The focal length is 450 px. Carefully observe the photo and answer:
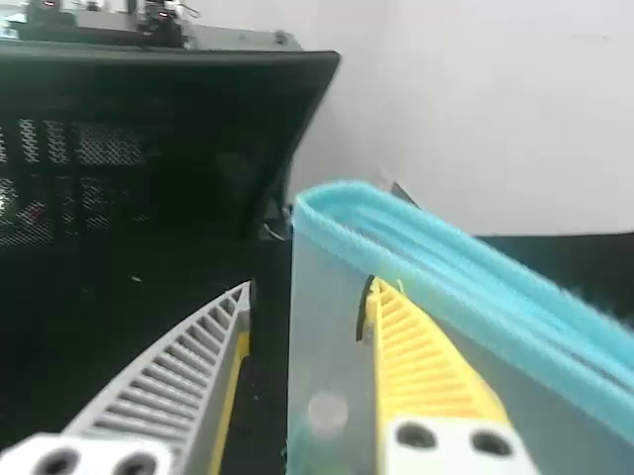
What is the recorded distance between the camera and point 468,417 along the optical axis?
8.2 cm

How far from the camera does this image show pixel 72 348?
36.8 centimetres

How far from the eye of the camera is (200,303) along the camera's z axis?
0.43 meters

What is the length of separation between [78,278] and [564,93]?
2.884ft

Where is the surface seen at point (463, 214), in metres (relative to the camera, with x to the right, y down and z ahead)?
(0.403, -0.045, 1.158)

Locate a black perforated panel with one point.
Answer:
(79, 158)

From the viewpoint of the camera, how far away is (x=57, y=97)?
0.39m

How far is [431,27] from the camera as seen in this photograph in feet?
4.03

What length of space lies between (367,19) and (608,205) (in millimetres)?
1024

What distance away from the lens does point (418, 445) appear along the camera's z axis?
3.05 inches

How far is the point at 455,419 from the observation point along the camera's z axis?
0.264ft

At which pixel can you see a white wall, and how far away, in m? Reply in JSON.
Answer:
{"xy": [495, 99], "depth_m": 1.031}

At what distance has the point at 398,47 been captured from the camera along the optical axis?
136.9cm

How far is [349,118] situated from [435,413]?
5.429 feet

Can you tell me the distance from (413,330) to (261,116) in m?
0.41

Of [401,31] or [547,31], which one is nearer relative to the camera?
[547,31]

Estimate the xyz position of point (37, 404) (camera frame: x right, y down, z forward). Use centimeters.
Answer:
(-19.0, 12.2, 32.0)

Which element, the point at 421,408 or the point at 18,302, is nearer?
the point at 421,408

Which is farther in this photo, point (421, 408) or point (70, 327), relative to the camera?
point (70, 327)
